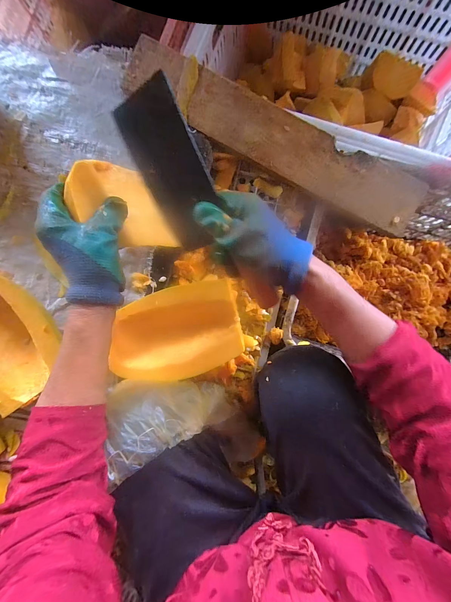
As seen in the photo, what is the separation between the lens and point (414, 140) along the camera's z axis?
1.704ft

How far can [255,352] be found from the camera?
418mm

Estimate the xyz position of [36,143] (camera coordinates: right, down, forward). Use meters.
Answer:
(-0.338, -0.281, 0.429)

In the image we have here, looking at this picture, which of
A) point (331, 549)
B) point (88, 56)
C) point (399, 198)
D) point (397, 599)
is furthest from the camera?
point (88, 56)

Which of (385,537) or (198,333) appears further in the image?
(198,333)

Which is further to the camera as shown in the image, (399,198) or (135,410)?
(399,198)

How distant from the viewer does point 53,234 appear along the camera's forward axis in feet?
0.770

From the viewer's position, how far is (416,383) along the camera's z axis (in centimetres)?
21.7

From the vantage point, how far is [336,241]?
0.626 m

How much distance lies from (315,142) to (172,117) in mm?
266

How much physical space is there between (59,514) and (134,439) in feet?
0.260

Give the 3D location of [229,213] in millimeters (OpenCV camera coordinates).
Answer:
(4, -88, 243)

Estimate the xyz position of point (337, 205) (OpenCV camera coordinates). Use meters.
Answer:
(0.186, -0.159, 0.401)

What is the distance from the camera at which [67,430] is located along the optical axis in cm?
23.1

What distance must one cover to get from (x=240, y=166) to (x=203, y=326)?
11.04 inches

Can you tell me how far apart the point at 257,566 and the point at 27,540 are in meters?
0.180

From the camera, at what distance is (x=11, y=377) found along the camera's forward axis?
36.7cm

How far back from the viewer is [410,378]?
0.717ft

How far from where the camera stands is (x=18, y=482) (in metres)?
0.212

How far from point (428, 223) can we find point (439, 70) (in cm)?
34.7

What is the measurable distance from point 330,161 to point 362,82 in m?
0.414

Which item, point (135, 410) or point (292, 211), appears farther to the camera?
point (292, 211)

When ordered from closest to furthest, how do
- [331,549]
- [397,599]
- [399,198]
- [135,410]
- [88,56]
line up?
1. [397,599]
2. [331,549]
3. [135,410]
4. [399,198]
5. [88,56]
